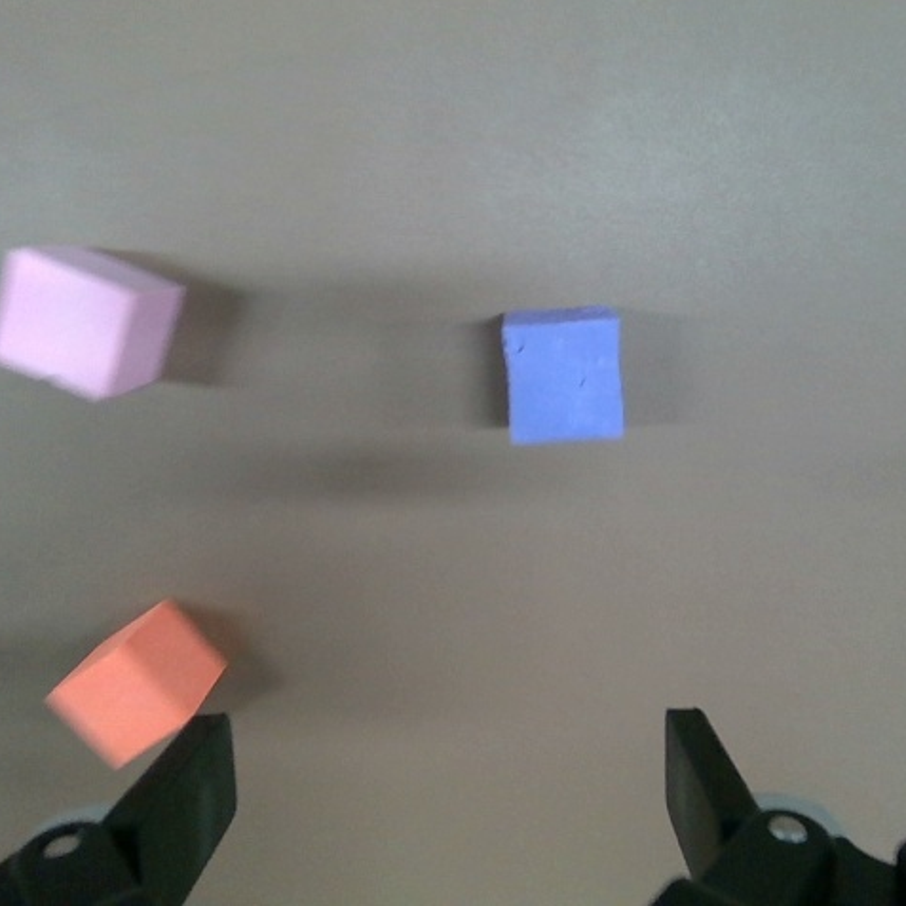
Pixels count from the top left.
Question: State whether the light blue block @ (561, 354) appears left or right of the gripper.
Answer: right

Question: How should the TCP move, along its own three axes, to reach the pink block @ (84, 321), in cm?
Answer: 19.9 centimeters left, 10.2 centimeters up, 22.2 centimeters forward

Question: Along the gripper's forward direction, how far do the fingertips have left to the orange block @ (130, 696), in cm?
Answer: 26.1 centimeters

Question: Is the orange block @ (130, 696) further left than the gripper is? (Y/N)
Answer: Y

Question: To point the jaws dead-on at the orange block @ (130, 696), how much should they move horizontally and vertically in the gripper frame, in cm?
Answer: 20.7 centimeters left, 11.6 centimeters down

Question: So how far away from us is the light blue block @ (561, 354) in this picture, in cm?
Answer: 37.5 centimeters

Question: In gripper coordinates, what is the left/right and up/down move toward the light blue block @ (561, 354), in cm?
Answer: 4.4 centimeters right, 8.5 centimeters up

